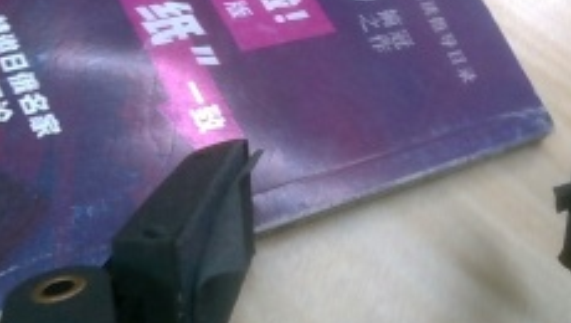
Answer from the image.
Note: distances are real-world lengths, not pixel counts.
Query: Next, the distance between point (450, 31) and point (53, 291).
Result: roughly 10.7 centimeters
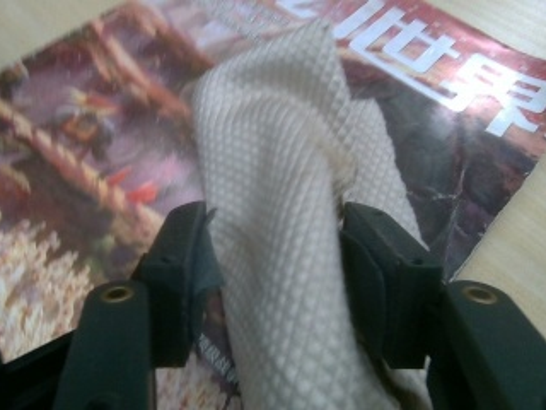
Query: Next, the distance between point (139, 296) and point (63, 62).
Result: roughly 13.4 centimeters
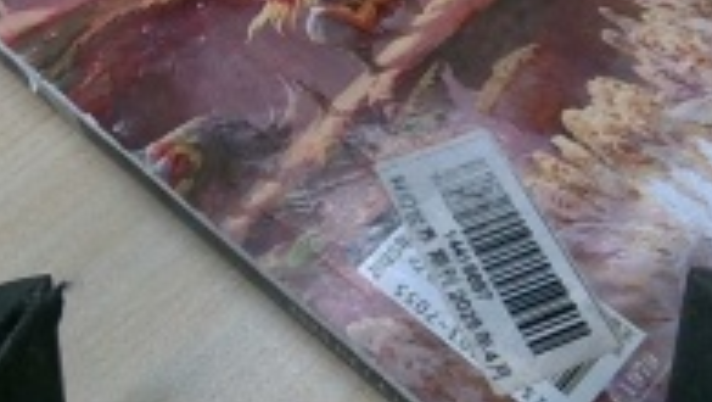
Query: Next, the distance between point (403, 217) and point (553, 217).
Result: roughly 2.2 centimeters
